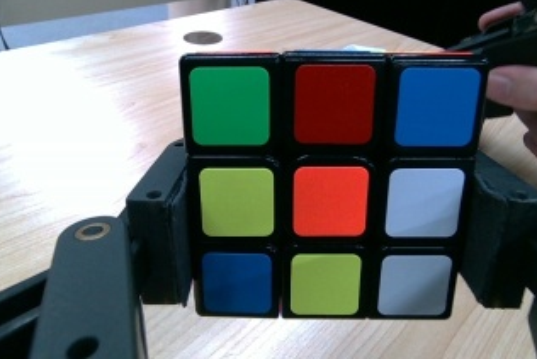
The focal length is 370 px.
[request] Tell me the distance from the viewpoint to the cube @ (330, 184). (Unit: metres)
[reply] 0.081 metres.
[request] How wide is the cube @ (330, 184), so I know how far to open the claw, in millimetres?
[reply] 63 millimetres.
